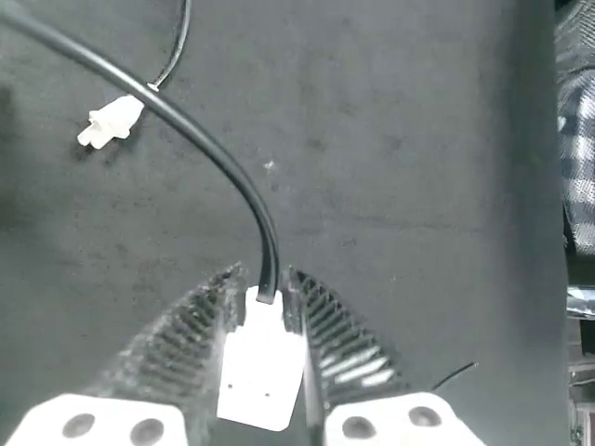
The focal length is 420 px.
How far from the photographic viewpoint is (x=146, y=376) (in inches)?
3.34

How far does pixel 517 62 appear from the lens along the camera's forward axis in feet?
1.361

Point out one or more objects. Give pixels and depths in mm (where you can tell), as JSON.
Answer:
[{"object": "white socket", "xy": [261, 371]}, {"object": "loose plug", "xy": [112, 124], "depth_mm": 253}, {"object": "worktop", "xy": [418, 138], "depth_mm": 352}]

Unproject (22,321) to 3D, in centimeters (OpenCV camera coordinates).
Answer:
(-14.4, 5.6, 22.6)

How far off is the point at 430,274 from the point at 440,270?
1.0cm

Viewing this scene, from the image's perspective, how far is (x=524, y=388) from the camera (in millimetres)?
387

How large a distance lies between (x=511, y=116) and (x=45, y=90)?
38.7cm

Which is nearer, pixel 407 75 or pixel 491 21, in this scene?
pixel 407 75

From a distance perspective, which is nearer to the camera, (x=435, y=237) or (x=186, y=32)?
(x=186, y=32)

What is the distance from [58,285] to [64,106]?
103mm

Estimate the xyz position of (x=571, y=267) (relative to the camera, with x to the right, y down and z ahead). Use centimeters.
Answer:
(30.7, 5.5, 46.7)

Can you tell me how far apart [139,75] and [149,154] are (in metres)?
0.050

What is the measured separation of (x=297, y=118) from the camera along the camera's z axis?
307 millimetres

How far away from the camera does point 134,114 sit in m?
0.258

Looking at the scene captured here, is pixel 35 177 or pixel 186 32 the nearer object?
pixel 35 177

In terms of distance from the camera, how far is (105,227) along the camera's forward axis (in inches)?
9.72

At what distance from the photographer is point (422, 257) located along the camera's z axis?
0.343m

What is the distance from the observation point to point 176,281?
262 millimetres
